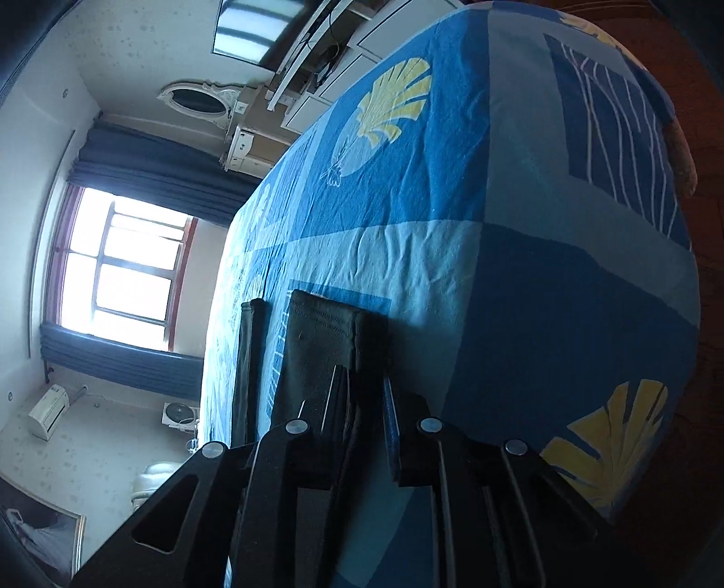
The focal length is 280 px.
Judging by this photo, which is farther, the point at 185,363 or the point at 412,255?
the point at 185,363

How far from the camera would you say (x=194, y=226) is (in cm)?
260.3

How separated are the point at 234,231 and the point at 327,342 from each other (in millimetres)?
1151

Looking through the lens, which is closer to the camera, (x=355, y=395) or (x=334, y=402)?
(x=334, y=402)

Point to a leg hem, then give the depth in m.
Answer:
(324, 335), 0.168 m

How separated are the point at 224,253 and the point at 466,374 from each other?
5.025ft

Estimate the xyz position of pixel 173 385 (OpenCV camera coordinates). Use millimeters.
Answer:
(-2170, 926, 2490)

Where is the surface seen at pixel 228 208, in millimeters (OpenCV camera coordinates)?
(-1482, -1033, 2634)

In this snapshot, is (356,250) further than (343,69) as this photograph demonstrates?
No

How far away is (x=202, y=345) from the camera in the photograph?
2.811 metres

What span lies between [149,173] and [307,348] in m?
3.284

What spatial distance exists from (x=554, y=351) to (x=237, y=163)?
2.935m

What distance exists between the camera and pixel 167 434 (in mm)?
2151

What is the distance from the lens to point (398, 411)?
0.284 ft

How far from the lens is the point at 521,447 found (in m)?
0.063

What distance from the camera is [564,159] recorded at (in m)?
0.072

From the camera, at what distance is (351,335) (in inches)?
5.52

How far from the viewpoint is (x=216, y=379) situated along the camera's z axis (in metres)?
0.745
